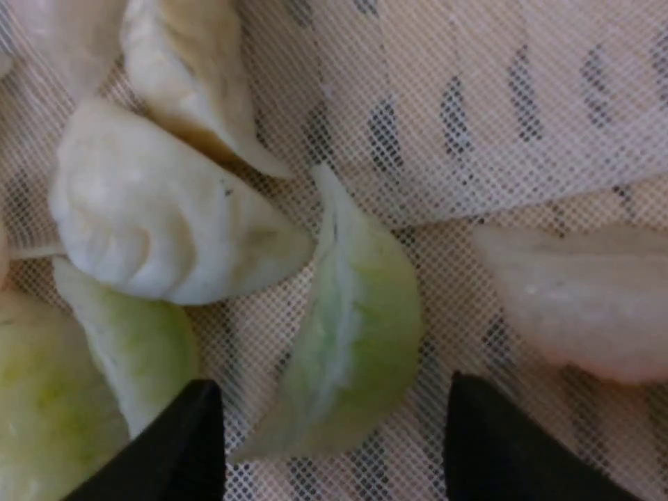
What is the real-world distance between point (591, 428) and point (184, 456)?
0.235ft

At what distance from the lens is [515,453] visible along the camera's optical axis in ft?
0.28

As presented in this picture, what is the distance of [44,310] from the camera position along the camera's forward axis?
0.390 ft

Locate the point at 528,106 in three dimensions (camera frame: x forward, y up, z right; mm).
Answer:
(121, 27, 37)

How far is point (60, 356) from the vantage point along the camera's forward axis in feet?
0.37

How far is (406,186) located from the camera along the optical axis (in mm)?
122

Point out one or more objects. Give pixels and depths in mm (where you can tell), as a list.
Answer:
- green dumpling (353, 327): 104 mm
- white mesh liner (481, 125)

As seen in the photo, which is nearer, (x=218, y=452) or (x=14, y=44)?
(x=218, y=452)

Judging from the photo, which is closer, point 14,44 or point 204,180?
point 204,180

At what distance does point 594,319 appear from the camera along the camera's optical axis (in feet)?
0.34

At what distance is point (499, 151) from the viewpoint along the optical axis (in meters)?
0.12

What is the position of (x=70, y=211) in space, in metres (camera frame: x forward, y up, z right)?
(0.111, 0.007, -0.047)

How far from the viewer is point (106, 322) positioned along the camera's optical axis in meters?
0.11

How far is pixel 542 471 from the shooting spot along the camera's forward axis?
0.269 ft

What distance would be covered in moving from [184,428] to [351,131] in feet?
0.21

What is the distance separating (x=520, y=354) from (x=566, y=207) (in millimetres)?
28
